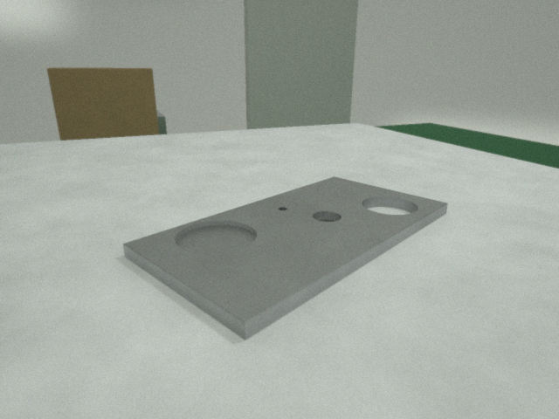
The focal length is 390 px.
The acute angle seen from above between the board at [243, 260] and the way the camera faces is 44 deg.
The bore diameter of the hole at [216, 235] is 4.9 cm.
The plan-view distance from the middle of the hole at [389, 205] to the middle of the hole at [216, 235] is 13.4 cm.
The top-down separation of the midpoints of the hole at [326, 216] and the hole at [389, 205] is 5.5 cm.
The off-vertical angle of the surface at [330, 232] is 90 deg.
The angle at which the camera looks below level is 20 deg.
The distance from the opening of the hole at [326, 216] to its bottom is 0.6 cm.
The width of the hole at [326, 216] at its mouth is 2.0 cm.
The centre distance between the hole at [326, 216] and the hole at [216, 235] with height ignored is 7.9 cm.
